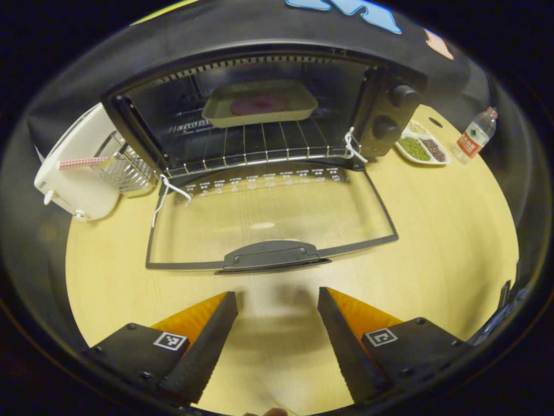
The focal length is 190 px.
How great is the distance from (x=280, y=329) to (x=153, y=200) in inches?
10.71

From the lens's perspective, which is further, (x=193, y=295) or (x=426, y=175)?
(x=426, y=175)

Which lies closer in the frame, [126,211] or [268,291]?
[268,291]

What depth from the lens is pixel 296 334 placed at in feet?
0.490

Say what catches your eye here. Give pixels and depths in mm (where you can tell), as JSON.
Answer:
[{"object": "wire basket", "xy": [133, 175]}, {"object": "door handle", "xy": [272, 255]}, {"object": "pale baking tray", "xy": [260, 103]}, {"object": "wire rack", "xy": [254, 145]}, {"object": "black electric oven", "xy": [386, 109], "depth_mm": 156}, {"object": "water bottle", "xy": [474, 139]}]

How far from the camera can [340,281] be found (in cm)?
17.8

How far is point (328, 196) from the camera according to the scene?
0.765ft

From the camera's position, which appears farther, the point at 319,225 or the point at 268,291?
the point at 319,225

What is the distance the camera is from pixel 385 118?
0.168 m

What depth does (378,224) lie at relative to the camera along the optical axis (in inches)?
8.24

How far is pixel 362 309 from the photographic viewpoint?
0.312ft

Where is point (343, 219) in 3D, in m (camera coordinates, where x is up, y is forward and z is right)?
(-0.016, 0.216, 0.081)

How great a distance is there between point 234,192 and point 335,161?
14.3cm

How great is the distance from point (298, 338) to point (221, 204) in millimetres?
206

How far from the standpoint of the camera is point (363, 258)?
190mm

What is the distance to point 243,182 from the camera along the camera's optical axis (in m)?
0.250

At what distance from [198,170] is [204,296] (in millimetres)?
170

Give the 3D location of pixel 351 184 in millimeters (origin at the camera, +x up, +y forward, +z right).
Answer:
(37, 242, 104)
